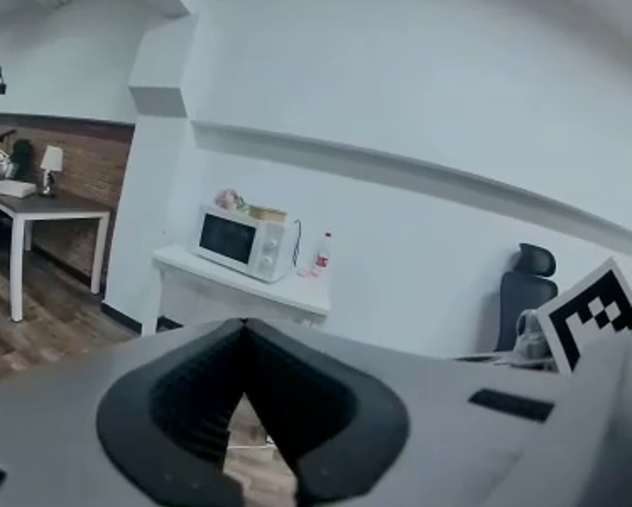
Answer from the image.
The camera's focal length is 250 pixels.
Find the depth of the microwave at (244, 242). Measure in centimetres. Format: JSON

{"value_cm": 104.4}

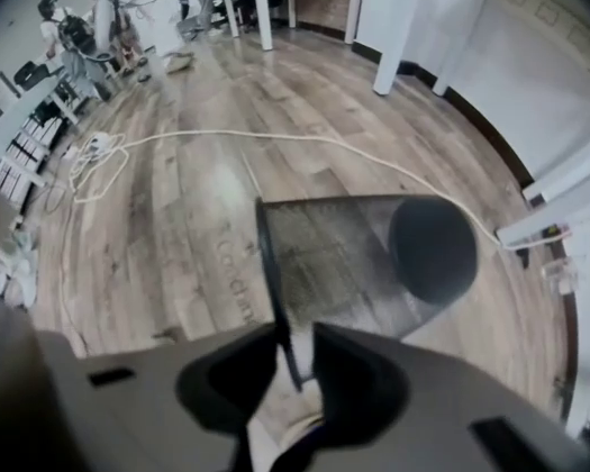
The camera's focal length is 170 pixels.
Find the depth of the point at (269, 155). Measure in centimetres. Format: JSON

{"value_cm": 43.9}

